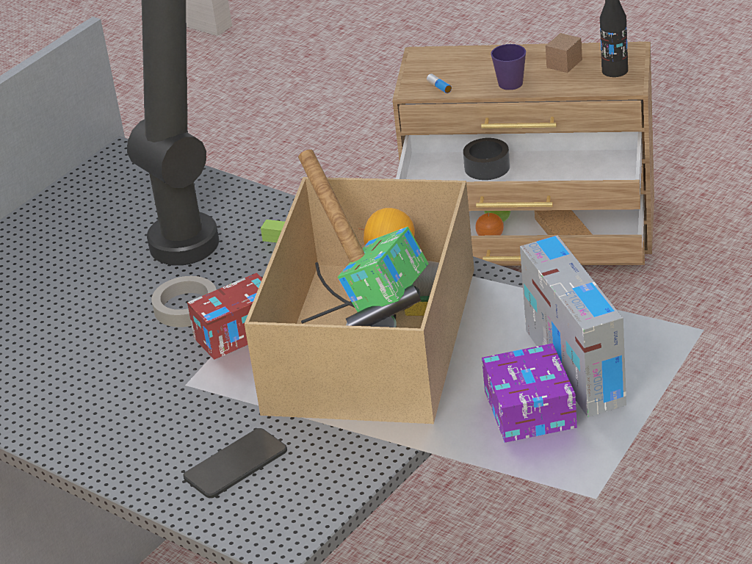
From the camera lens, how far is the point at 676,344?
3.029 metres

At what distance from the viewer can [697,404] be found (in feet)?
14.221

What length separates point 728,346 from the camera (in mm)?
4483

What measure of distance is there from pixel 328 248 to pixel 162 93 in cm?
36.2

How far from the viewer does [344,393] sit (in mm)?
2936

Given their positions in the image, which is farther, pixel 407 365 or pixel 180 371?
pixel 180 371

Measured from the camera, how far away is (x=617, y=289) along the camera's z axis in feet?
15.392

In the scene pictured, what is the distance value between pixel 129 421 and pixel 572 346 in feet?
2.186

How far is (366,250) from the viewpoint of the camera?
2.997 metres

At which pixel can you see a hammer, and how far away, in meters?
[349,242], 2.981 meters

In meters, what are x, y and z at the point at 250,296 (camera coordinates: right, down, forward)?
(-0.192, 0.022, 3.115)

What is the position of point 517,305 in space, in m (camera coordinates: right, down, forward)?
(0.219, 0.036, 3.148)

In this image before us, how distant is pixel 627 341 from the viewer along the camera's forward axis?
9.999ft

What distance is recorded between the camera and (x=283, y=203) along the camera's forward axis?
3445 mm

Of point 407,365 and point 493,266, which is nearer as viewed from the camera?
point 407,365

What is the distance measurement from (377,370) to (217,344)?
1.051ft

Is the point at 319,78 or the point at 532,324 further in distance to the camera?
the point at 319,78

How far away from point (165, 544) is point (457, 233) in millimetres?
1349
